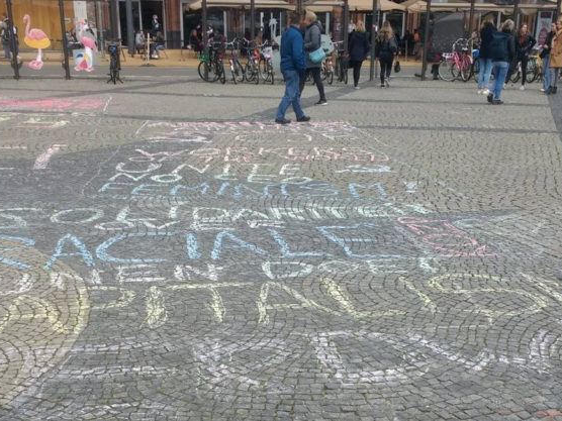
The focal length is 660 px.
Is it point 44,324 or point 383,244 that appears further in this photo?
point 383,244

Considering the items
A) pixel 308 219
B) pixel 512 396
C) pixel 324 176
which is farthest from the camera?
pixel 324 176

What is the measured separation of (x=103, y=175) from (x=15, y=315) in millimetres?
3285

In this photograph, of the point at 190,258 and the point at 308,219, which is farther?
the point at 308,219

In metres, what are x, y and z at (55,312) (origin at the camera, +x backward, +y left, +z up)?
(-3.78, 1.28, -0.58)

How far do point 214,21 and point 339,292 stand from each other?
24.9 meters

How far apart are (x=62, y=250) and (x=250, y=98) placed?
29.5 ft

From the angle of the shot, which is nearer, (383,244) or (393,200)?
(383,244)

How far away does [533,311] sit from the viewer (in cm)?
382

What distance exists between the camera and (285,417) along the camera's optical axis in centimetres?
285

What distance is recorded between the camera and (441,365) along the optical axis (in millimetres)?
3241

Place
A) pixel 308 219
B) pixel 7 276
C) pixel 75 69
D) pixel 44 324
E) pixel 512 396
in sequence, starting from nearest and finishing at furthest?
pixel 512 396 < pixel 44 324 < pixel 7 276 < pixel 308 219 < pixel 75 69

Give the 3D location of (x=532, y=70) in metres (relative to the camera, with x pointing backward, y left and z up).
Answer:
(-17.31, -6.61, 3.70)

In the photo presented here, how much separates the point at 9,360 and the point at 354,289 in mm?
1998

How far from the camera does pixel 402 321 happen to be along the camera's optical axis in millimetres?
3700

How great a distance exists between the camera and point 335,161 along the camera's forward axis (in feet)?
25.0

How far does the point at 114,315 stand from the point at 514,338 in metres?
2.20

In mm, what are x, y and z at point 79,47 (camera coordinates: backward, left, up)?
(-17343, 5239, 4232)

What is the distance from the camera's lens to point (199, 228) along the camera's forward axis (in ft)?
17.2

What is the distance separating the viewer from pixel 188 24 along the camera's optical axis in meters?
29.6

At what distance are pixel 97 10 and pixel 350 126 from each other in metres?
19.6

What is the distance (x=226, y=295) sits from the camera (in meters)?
4.03

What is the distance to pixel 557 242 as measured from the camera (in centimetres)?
502
